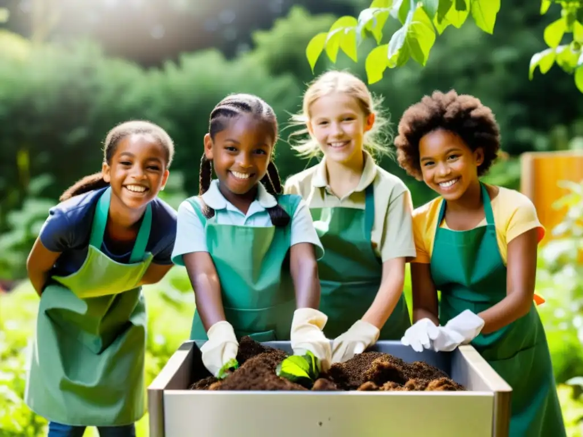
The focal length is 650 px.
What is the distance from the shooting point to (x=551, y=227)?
624 centimetres

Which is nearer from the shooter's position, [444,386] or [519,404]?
[444,386]

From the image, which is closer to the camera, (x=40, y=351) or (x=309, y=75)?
(x=40, y=351)

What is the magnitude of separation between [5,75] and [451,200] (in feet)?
20.3

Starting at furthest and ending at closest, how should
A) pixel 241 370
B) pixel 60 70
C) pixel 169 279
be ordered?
pixel 60 70 → pixel 169 279 → pixel 241 370

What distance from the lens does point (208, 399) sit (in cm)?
115

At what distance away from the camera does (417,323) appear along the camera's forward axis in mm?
1565

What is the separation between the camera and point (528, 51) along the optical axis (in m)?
8.45

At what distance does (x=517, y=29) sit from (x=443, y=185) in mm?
7702

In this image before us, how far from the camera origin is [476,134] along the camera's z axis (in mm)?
1791

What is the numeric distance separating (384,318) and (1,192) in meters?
6.45

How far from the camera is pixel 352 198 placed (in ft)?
6.06

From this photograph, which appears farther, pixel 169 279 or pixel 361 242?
pixel 169 279

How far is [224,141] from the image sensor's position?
1.56 m

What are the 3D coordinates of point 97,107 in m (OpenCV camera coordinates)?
(-2.03, -1.17, 6.82)

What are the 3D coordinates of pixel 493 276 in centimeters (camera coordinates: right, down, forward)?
(55, 16, 178)

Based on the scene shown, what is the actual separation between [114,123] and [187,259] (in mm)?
5663

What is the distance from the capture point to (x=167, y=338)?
131 inches

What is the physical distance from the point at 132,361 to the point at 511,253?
109 centimetres

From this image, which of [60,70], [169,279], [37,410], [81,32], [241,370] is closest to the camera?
[241,370]

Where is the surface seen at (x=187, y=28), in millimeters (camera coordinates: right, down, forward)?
(-1353, -2466, 8422)

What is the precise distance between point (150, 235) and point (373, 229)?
614 millimetres

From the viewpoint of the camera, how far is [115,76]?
707 centimetres
